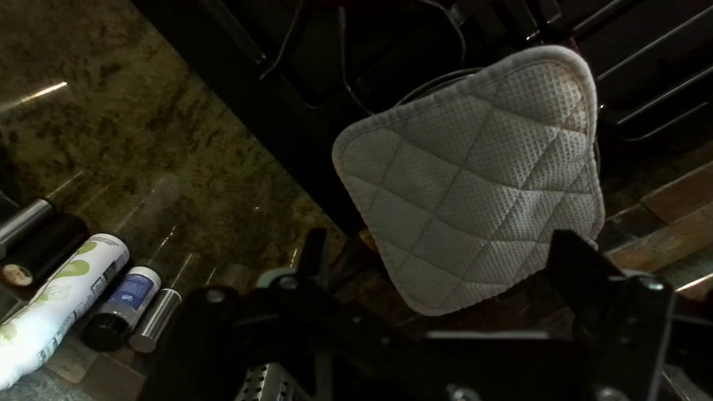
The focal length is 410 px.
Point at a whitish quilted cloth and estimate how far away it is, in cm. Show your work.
Position in the image: (466, 167)
Opposite edges: (371, 232), (594, 136)
Apparent size = √((594 − 371)² + (232 − 136)²) = 243 px
Physical size ≈ 19.1 cm
Distance from the camera = focal length × physical size ÷ apparent size = 410 × 19.1 ÷ 243 = 32.2 cm
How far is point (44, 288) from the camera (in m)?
0.446
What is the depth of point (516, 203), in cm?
31.7
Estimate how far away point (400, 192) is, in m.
0.338
